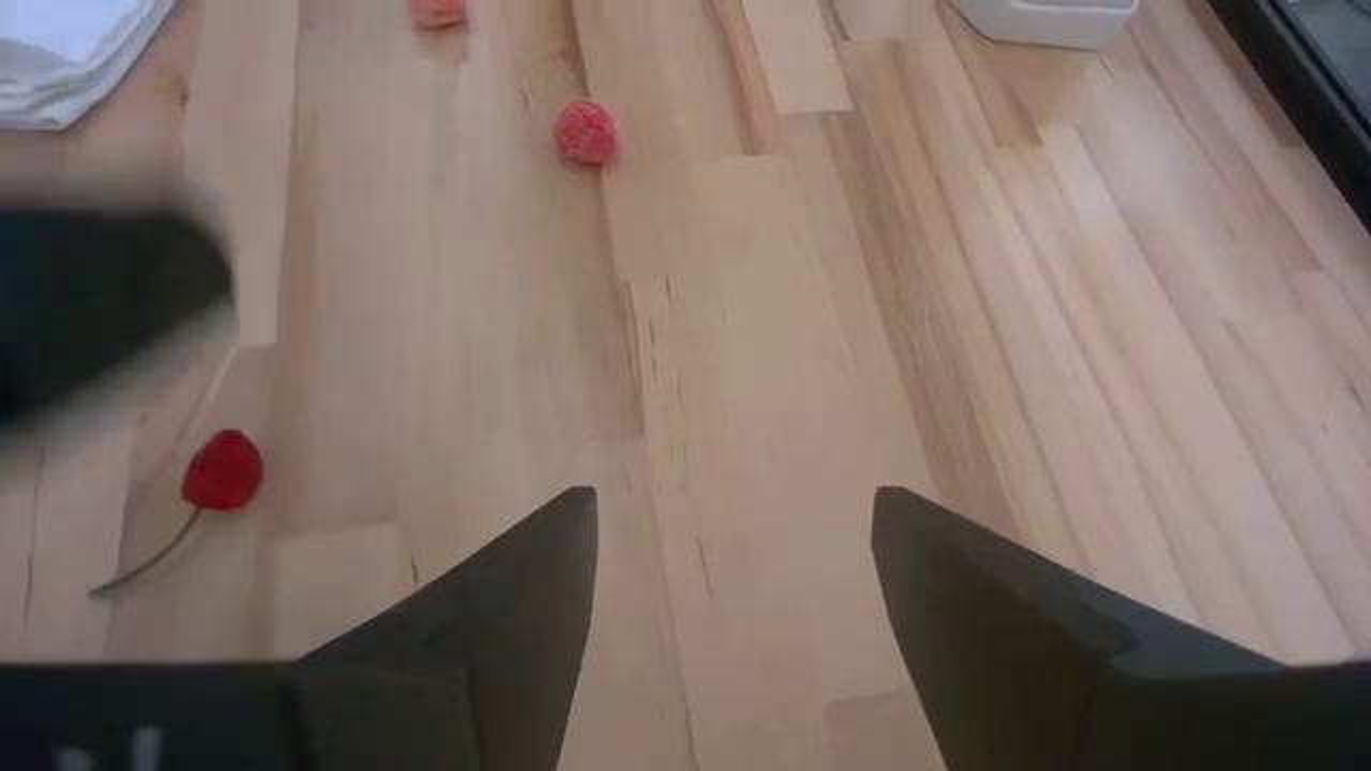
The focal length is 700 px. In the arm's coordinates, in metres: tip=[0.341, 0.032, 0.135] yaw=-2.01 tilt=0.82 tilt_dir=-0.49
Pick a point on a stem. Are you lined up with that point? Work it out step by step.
Stem: at (174, 542)
Going straight down, the gripper lands at: (687, 631)
Offset right in the picture ≈ -0.180 m
Offset up in the picture ≈ 0.026 m
Picture right, in the arm's axes = (cos(yaw), sin(yaw)) = (cos(-2.01), sin(-2.01)) = (-0.425, -0.905)
Picture up, in the arm's axes = (-sin(yaw), cos(yaw)) = (0.905, -0.425)
Move = offset right × picture right + offset up × picture up = -0.180 × (-0.425, -0.905) + 0.026 × (0.905, -0.425) = (0.100, 0.152) m
New position = tip + move = (0.341, 0.032) + (0.100, 0.152) = (0.441, 0.184) m
Length of the move = √(0.100² + 0.152²) = 0.182 m
Lined up (within 0.02 m)? 0.182 ≥ 0.02, so no
